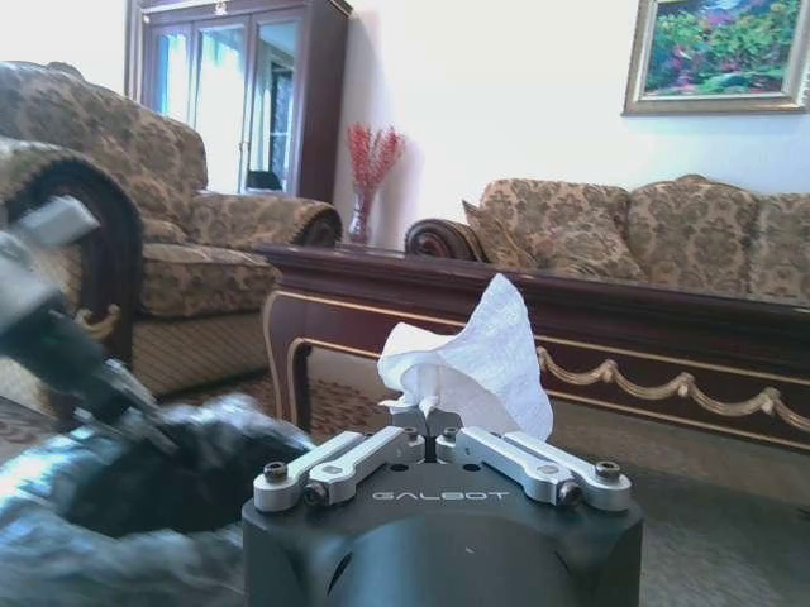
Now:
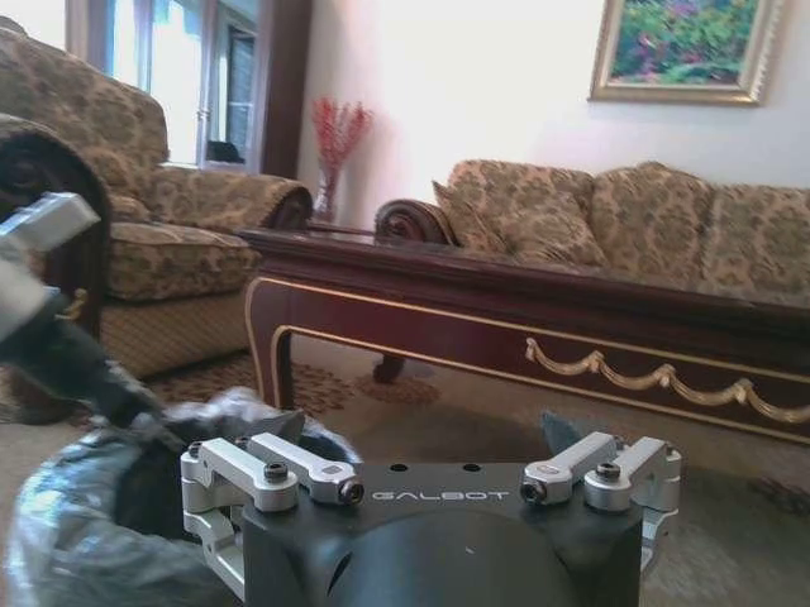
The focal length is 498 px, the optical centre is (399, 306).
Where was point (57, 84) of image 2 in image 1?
[105, 119]
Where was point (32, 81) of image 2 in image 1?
[83, 118]
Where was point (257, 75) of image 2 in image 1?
[294, 105]
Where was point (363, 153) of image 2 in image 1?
[397, 176]
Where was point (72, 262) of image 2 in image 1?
[106, 279]
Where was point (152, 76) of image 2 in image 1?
[198, 111]
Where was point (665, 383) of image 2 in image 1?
[683, 393]
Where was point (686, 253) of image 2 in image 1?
[730, 267]
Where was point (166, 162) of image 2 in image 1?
[205, 189]
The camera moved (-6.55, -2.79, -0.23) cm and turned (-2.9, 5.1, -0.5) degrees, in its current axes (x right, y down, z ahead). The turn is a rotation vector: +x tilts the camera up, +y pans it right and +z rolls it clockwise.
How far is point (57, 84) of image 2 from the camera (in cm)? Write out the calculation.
Match in image 1: (105, 119)
Lens distortion: small
Corrected for the turn = (105, 119) rotated by (2.9, -5.1, 0.5) degrees = (36, 74)
Disparity in x = 36 - 57 = -21 px
Pixels from centre = 36 - 399 = -363 px
Depth = (focal length · move right - pixels from centre · move ahead) / disparity = (498 · (-6.55) - (-363) · (-0.23)) / (-21) = (-3261.9 - 83.49) / (-21) = -3345.39 / (-21) = 159.3 cm
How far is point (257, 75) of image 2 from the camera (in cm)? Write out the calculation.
Match in image 1: (294, 105)
Lens distortion: small
Corrected for the turn = (294, 105) rotated by (2.9, -5.1, 0.5) degrees = (246, 69)
Disparity in x = 246 - 257 = -11 px
Pixels from centre = 246 - 399 = -153 px
Depth = (focal length · move right - pixels from centre · move ahead) / disparity = (498 · (-6.55) - (-153) · (-0.23)) / (-11) = (-3261.9 - 35.19) / (-11) = -3297.09 / (-11) = 299.7 cm
